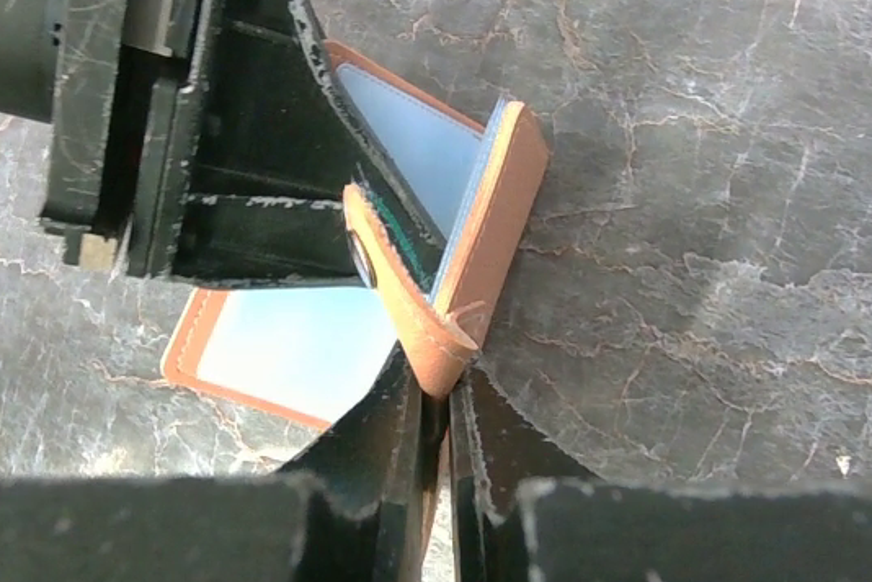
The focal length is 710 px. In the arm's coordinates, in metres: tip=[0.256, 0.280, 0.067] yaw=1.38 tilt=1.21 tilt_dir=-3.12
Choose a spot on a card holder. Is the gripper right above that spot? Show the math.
Card holder: pixel (283, 350)
Going straight down, the gripper lands at: (545, 378)
Gap right in the image ≈ -0.056 m
Gap up in the image ≈ 0.006 m
Image right, in the arm's axes = (cos(yaw), sin(yaw)) = (cos(1.38), sin(1.38)) = (0.190, 0.982)
Image up, in the arm's axes = (-sin(yaw), cos(yaw)) = (-0.982, 0.190)
Move = gap right · image right + gap up · image up = -0.056 · (0.190, 0.982) + 0.006 · (-0.982, 0.190) = (-0.017, -0.054) m
New position = tip + move = (0.256, 0.280) + (-0.017, -0.054) = (0.239, 0.226) m
Length of the move = √((-0.017)² + (-0.054)²) = 0.057 m
Lined up (within 0.02 m)? 0.057 ≥ 0.02, so no
